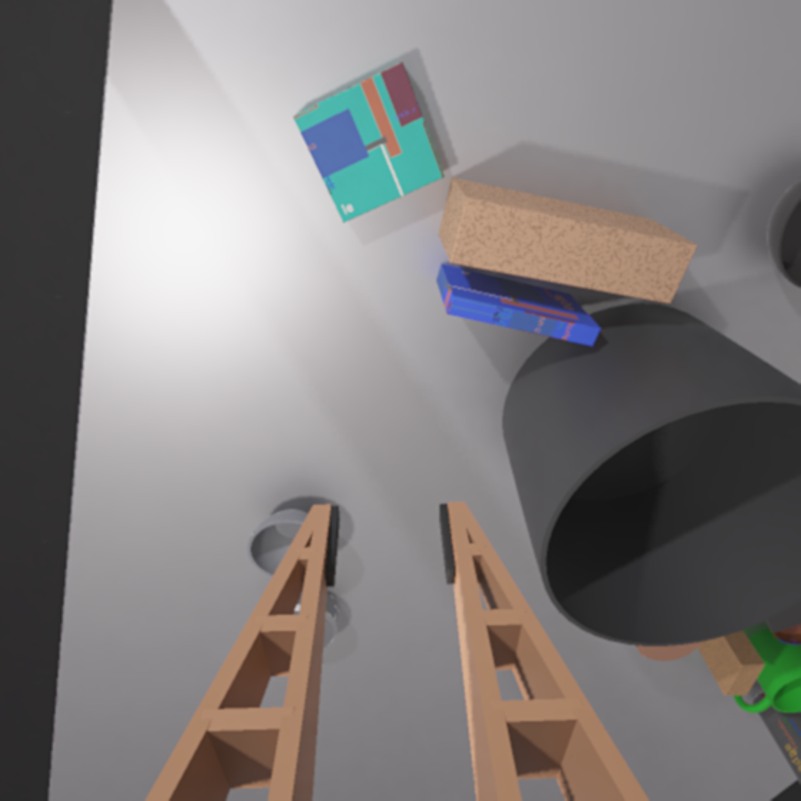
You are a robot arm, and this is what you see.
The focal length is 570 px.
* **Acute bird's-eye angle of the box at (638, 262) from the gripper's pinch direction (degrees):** 12°
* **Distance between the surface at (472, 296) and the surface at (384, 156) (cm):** 11.8 cm
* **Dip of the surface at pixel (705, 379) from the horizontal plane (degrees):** 88°
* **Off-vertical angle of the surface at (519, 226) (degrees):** 90°
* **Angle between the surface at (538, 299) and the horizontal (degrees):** 90°
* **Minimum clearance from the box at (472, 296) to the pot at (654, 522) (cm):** 1.1 cm
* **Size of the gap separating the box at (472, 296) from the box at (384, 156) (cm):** 6.6 cm
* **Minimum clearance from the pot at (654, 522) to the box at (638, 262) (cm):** 2.5 cm
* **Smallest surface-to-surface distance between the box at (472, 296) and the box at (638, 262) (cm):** 2.3 cm
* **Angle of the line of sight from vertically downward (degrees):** 31°
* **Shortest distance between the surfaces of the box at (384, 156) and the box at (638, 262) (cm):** 0.9 cm
